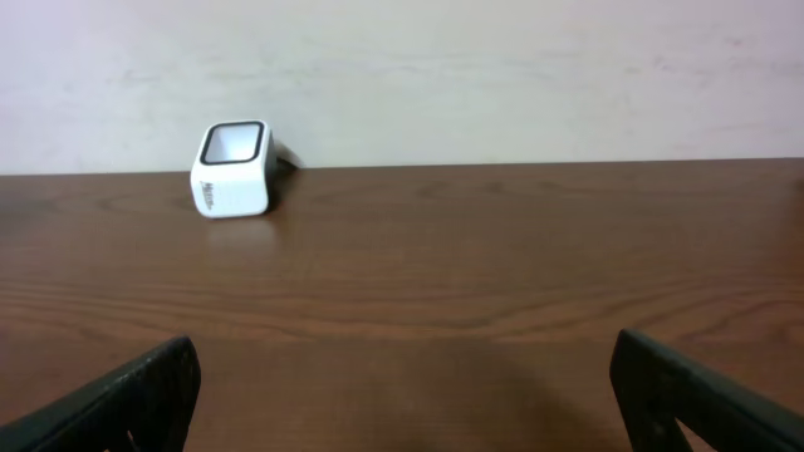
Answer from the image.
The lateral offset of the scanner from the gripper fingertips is 189 mm left.
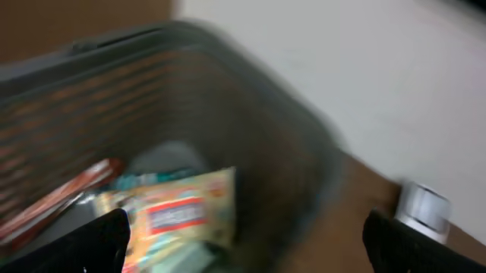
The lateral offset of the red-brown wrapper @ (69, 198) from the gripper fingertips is 268 mm left.
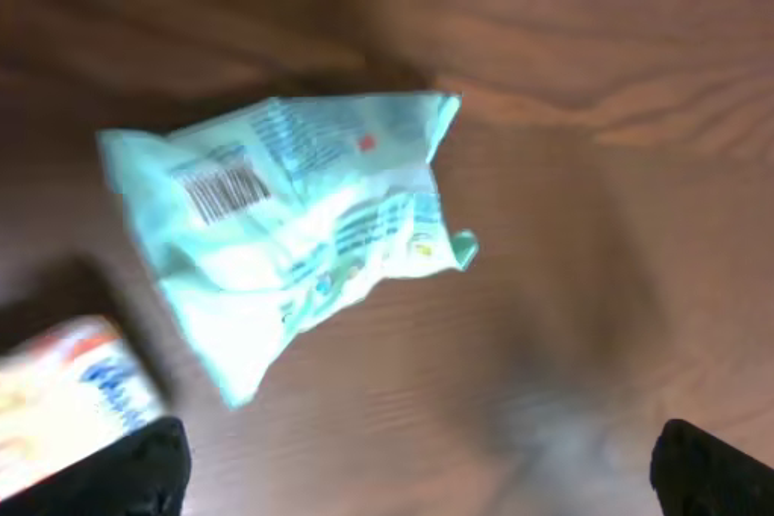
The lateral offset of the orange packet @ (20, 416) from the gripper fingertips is 103 mm left.
